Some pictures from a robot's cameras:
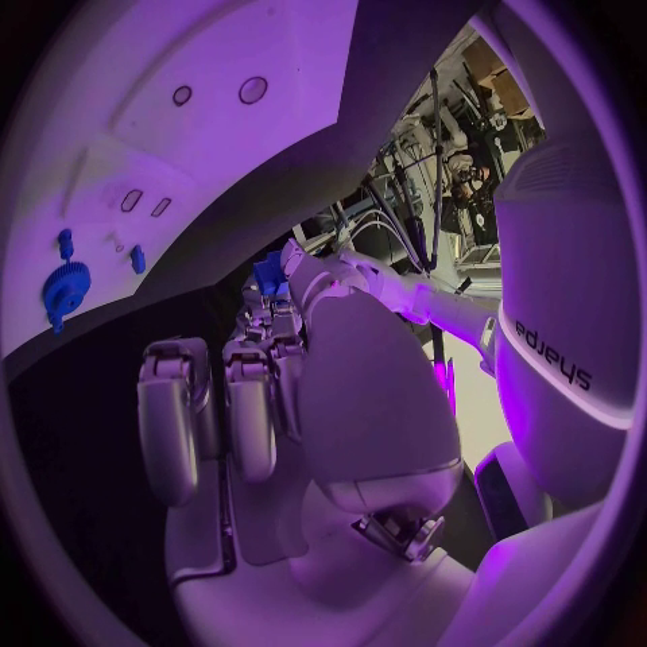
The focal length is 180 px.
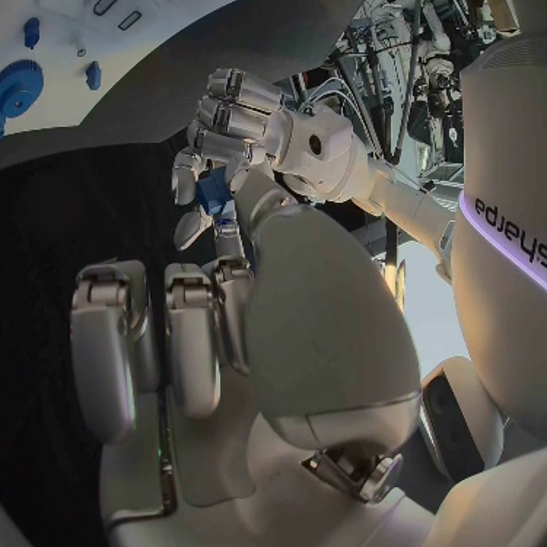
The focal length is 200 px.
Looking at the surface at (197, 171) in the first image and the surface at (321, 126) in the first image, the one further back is the surface at (321, 126) in the first image.
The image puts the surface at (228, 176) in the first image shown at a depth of 16.5cm.
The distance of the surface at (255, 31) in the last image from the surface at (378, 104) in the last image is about 52.9cm.
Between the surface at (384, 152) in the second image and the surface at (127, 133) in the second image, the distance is 77.8cm.
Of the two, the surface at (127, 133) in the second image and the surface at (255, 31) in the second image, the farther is the surface at (127, 133) in the second image.
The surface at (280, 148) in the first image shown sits 17.6cm from the camera.
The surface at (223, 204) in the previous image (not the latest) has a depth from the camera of 21.7cm.
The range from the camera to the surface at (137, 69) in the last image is 17.2cm.
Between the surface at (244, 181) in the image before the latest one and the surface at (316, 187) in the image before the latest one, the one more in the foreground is the surface at (244, 181) in the image before the latest one.
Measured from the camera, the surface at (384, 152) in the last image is 55.6cm away.
